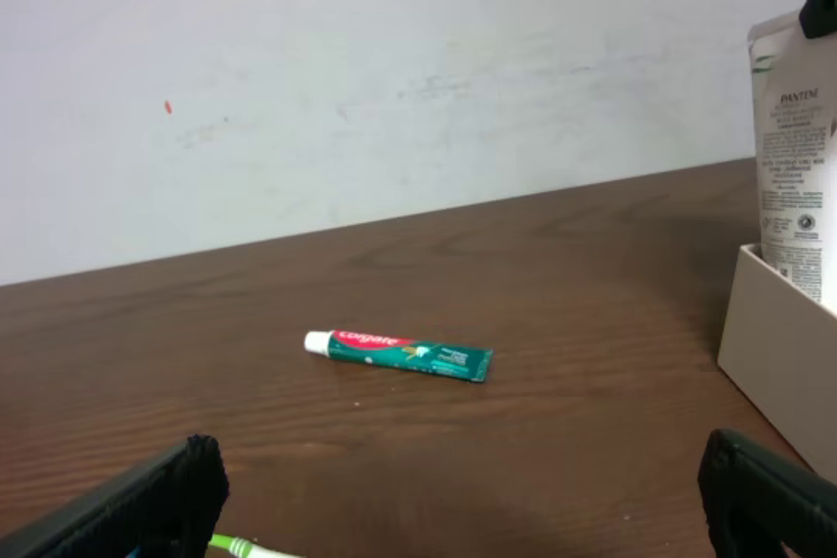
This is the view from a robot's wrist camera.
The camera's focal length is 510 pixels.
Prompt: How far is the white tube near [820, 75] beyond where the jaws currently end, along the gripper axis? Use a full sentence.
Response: The remaining forward travel before the fingers are even with the white tube near [820, 75] is 17.9 cm.

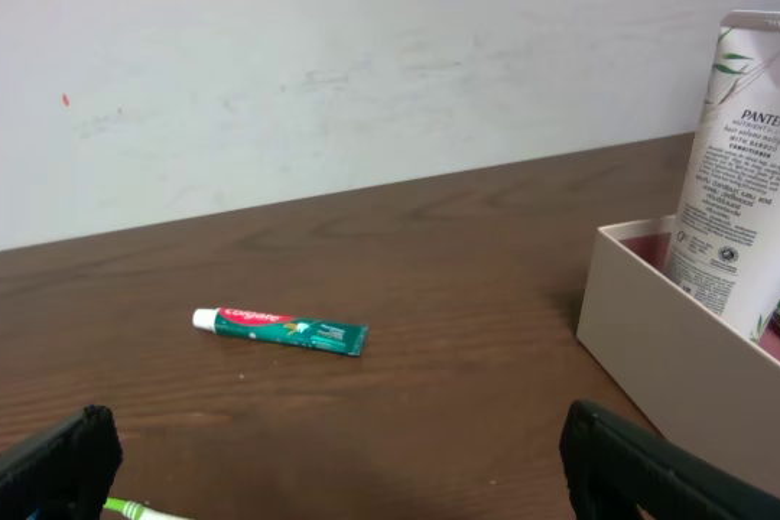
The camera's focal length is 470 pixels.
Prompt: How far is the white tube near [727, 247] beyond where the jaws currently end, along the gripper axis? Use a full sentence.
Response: The remaining forward travel before the fingers are even with the white tube near [727, 247] is 12.9 cm.

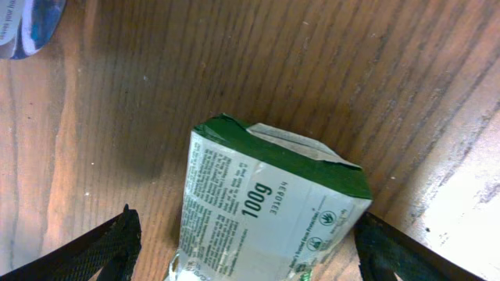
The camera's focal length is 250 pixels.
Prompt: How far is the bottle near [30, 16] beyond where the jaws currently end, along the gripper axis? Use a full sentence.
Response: The remaining forward travel before the fingers are even with the bottle near [30, 16] is 4.4 cm.

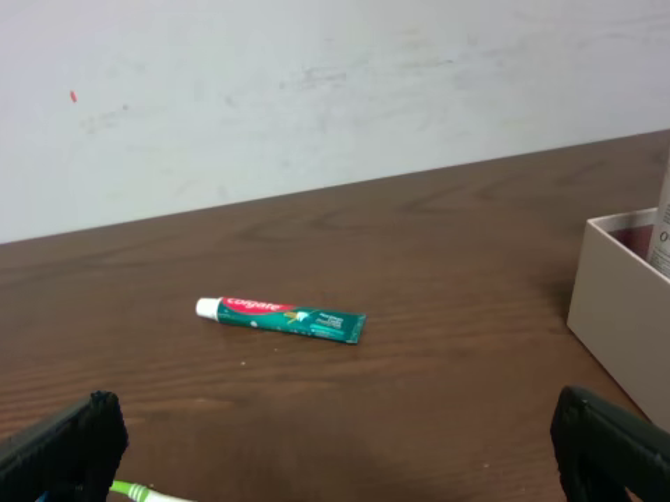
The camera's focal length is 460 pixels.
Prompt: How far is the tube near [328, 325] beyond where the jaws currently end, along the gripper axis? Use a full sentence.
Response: The remaining forward travel before the fingers are even with the tube near [328, 325] is 23.0 cm.

